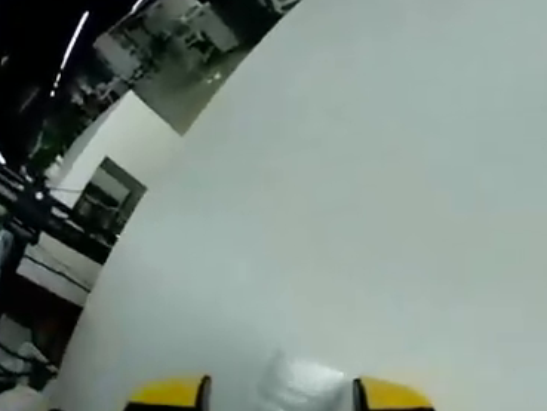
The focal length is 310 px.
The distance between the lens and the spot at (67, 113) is 415.0 cm.
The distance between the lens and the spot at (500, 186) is 13.3 cm.
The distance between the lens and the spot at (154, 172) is 175.0 cm.
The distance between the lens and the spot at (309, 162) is 23.4 cm.
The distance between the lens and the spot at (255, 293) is 19.0 cm.
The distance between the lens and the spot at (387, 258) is 15.1 cm.
